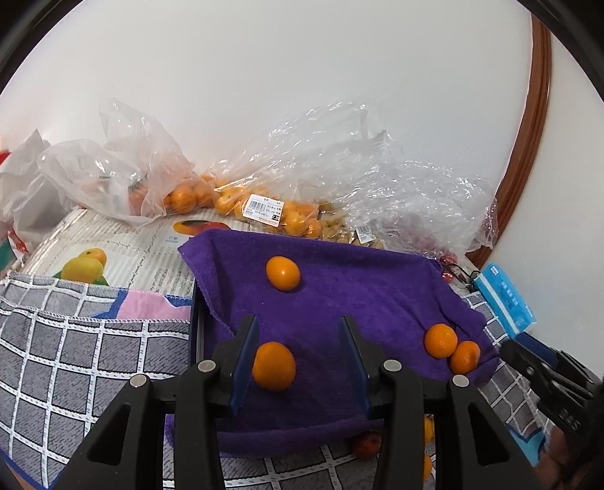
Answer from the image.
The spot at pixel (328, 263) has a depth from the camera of 29.4 cm.
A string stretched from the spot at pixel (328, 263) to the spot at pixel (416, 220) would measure 17.2 cm.
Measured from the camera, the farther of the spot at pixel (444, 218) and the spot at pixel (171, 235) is the spot at pixel (444, 218).
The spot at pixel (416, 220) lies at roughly 34.6 cm from the camera.
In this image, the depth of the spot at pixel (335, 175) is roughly 36.5 cm.
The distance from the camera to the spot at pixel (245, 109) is 33.1 cm.
